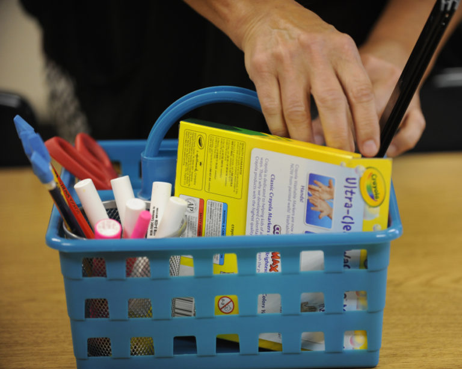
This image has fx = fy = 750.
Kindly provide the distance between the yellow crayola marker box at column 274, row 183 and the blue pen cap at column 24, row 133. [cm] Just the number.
17.3
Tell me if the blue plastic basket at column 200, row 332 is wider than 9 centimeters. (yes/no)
yes
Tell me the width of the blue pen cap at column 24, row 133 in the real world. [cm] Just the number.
1.1
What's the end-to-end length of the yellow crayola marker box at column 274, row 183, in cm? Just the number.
15.0
